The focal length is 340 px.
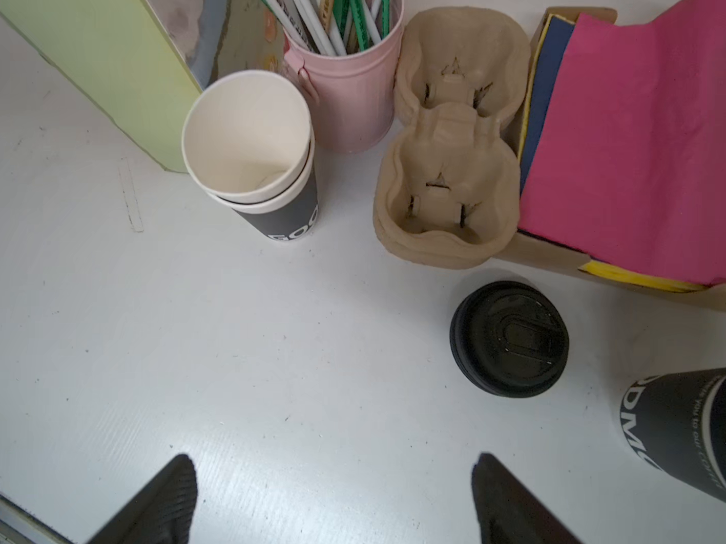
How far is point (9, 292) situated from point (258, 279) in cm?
27.4

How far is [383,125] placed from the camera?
351 millimetres

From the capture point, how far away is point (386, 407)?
0.304 m

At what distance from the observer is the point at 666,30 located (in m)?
0.325

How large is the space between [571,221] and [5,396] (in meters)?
0.537

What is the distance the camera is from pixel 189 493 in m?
0.089

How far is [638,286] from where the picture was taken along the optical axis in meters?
0.317

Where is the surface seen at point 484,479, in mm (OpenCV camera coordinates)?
(32, 52, 96)

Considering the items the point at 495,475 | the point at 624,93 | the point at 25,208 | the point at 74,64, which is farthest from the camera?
the point at 25,208

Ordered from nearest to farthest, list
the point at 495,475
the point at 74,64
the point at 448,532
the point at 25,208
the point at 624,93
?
the point at 495,475
the point at 74,64
the point at 448,532
the point at 624,93
the point at 25,208

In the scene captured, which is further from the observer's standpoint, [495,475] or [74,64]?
[74,64]

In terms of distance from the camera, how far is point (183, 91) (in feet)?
0.787

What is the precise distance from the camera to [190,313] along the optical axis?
1.064ft

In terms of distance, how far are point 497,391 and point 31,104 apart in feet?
1.980

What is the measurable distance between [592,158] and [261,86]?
0.870ft

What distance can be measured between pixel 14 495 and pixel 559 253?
51.6cm

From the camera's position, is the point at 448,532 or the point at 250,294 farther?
the point at 250,294

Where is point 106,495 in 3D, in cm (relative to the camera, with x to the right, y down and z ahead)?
(-23.0, 18.7, 27.9)

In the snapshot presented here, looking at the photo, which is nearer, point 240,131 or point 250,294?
point 240,131

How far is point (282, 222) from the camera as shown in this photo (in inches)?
10.84

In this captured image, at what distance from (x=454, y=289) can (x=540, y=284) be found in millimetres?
77

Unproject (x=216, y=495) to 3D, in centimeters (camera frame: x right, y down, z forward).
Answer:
(-12.8, 18.1, 28.2)

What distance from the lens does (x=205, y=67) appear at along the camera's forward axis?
0.236 meters
